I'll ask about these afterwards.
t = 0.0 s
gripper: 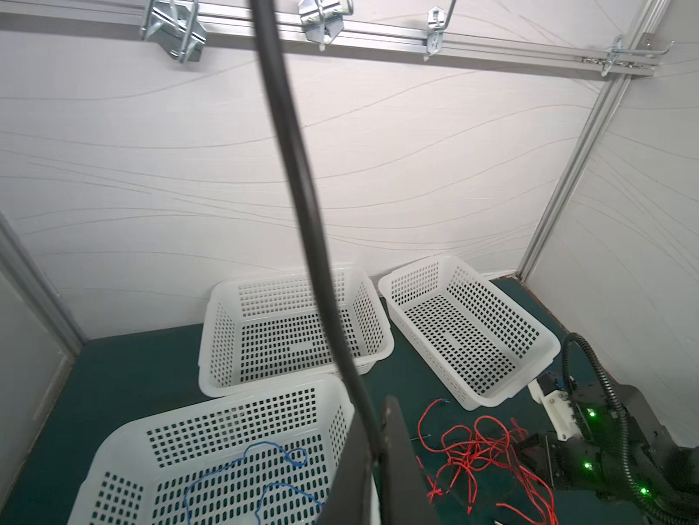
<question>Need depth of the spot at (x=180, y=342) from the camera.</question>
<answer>Roughly 27.4 in from the viewpoint.</answer>
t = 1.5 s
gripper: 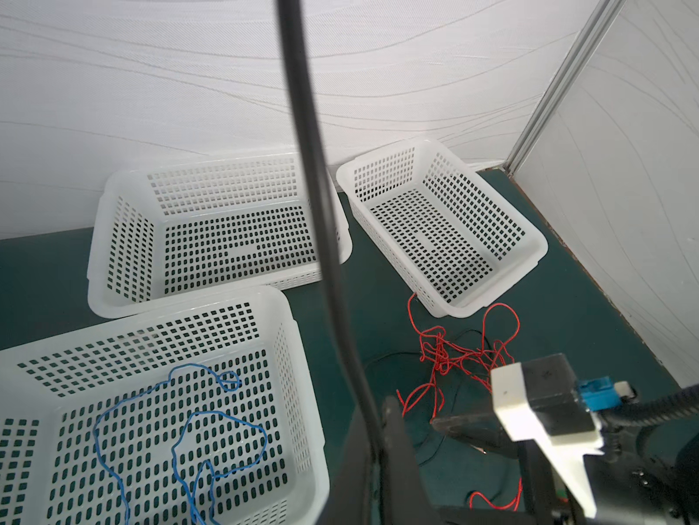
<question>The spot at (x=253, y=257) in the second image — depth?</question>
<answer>About 22.0 in.</answer>
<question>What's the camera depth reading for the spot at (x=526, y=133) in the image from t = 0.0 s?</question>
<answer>Approximately 25.2 in.</answer>
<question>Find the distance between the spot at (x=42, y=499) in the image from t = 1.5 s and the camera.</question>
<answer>That's 14.5 in.</answer>
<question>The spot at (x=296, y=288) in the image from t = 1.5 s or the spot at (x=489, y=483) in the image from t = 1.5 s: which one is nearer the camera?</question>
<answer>Closer: the spot at (x=489, y=483) in the image from t = 1.5 s</answer>
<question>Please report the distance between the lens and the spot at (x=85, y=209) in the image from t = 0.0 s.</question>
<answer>Roughly 21.2 in from the viewpoint.</answer>
